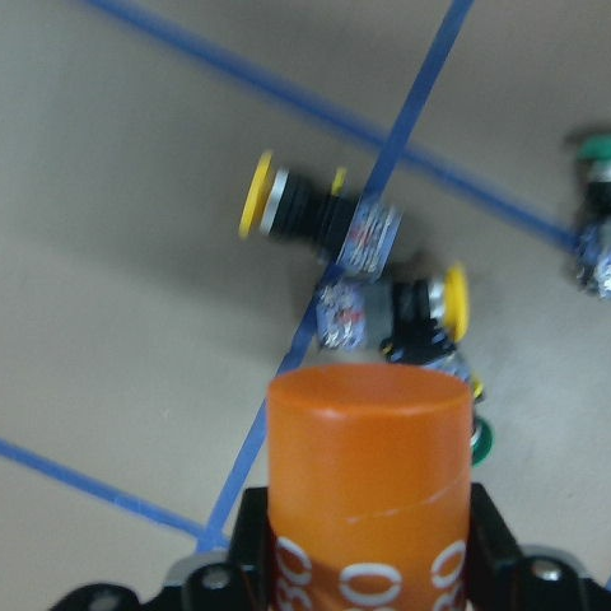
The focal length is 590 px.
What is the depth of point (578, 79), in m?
0.301
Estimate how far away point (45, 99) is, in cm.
32.7
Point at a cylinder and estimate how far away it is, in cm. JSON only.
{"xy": [369, 439], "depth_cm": 11.8}
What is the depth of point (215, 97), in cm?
32.6
